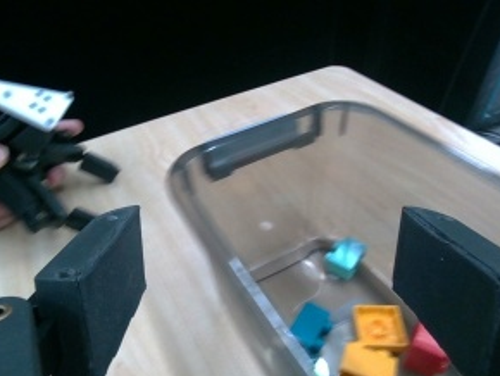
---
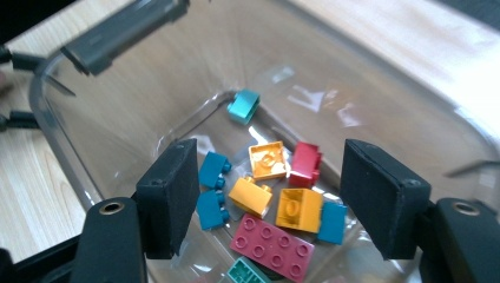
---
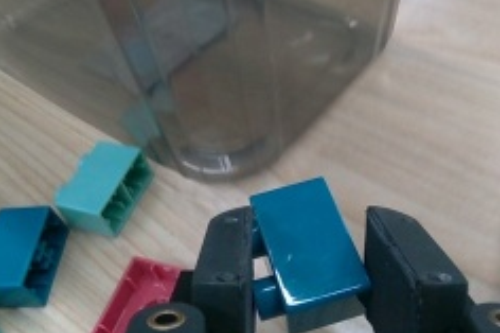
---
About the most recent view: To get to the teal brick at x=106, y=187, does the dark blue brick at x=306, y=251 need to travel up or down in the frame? up
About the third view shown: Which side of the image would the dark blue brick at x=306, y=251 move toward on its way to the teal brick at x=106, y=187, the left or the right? left
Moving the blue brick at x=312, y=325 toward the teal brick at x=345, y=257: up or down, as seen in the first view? up
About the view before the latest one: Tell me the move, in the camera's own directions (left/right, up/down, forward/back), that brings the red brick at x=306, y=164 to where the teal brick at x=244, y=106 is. left 2 inches, up 2 inches and forward 2 inches
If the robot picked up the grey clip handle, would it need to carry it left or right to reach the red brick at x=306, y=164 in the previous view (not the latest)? right
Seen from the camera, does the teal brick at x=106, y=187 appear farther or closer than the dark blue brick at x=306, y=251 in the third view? farther
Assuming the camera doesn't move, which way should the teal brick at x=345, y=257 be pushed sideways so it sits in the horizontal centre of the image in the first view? left
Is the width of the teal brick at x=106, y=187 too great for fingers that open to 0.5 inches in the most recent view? yes
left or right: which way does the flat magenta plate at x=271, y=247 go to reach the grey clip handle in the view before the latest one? left
